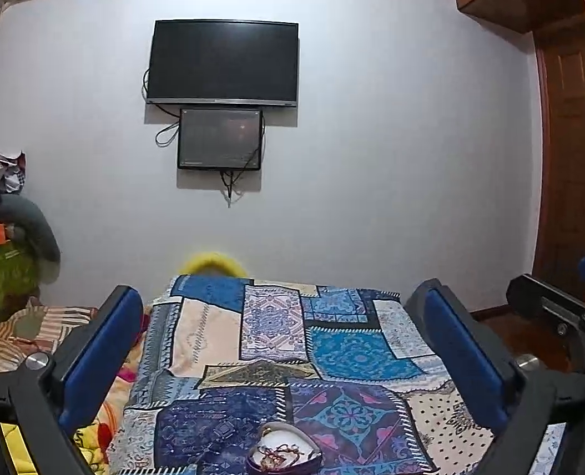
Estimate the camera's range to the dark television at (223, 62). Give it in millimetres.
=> 1435
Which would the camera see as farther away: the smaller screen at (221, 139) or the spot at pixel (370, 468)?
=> smaller screen at (221, 139)
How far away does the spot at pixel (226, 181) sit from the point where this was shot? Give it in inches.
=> 63.7
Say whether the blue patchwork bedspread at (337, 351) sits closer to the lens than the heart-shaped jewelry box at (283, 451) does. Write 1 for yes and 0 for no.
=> 0
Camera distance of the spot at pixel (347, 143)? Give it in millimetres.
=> 1675
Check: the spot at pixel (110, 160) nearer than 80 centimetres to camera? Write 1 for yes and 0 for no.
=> 0
